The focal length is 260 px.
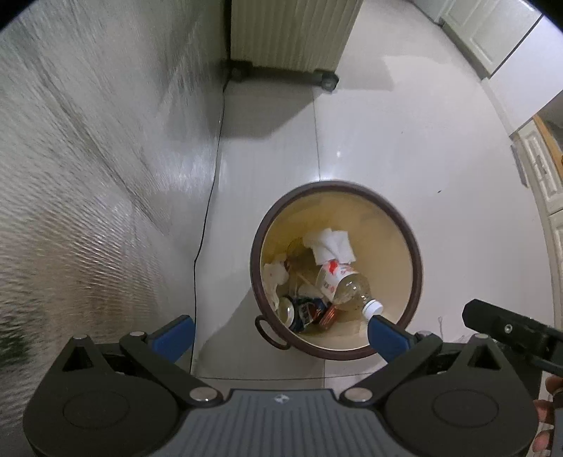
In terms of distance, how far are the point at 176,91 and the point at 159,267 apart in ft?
0.768

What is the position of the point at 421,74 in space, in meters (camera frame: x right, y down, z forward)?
(0.677, -0.880, 0.901)

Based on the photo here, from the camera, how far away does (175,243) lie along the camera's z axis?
38.1 cm

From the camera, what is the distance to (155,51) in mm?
177

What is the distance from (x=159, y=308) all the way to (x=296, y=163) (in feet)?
1.713

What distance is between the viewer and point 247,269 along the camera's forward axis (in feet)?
1.936

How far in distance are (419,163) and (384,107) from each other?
0.253m

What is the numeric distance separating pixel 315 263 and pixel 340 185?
15.1cm

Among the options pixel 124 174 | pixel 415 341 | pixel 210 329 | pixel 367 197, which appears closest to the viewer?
pixel 415 341

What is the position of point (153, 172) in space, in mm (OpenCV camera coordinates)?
(-141, -94, 256)

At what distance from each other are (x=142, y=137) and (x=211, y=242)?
393 millimetres

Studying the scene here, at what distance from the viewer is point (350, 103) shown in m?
0.759

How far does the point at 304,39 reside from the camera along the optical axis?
569mm

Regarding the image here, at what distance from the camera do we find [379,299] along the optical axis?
0.432 m

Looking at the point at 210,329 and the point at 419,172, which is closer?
the point at 210,329

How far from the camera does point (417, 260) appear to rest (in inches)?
14.17

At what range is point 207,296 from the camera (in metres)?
0.564

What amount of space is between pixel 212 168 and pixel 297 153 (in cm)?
23.8

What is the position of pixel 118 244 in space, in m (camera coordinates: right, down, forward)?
(-0.136, -0.010, 0.190)

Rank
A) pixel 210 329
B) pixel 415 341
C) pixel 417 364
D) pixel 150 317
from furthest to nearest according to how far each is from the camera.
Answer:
pixel 210 329 → pixel 150 317 → pixel 415 341 → pixel 417 364

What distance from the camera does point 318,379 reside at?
552 mm

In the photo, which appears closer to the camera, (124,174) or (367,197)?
(124,174)

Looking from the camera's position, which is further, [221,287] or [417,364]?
[221,287]
